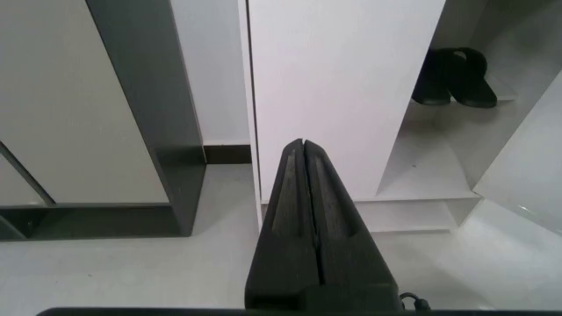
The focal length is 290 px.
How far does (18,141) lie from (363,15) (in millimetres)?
584

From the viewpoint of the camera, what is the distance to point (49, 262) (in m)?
0.652

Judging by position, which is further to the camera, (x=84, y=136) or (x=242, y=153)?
(x=242, y=153)

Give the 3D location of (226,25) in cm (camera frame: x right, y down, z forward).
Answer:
(-11.5, -29.6, 61.7)

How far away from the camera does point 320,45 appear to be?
15.02 inches

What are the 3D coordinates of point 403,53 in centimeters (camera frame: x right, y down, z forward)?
(17.1, -15.0, 39.4)

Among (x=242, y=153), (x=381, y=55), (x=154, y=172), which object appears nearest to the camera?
(x=381, y=55)

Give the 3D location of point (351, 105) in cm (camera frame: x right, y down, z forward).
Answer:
(11.2, -8.9, 44.8)

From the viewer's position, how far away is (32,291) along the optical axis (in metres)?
0.608

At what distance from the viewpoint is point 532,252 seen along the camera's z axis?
67.8 centimetres

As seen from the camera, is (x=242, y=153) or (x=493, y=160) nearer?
(x=493, y=160)

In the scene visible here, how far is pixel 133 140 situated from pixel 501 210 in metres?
0.893

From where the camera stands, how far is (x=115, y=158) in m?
0.516

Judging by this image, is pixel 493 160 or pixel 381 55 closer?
pixel 381 55

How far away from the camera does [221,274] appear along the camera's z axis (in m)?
0.637

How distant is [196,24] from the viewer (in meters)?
0.613

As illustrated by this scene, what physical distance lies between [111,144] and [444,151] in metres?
0.728

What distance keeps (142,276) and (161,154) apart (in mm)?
295

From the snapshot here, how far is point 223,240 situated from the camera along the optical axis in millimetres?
696

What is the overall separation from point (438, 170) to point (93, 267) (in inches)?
32.37

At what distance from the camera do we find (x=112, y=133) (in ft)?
1.566

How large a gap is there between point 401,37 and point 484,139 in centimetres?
36.2

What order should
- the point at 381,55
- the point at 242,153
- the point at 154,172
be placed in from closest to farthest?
1. the point at 381,55
2. the point at 154,172
3. the point at 242,153
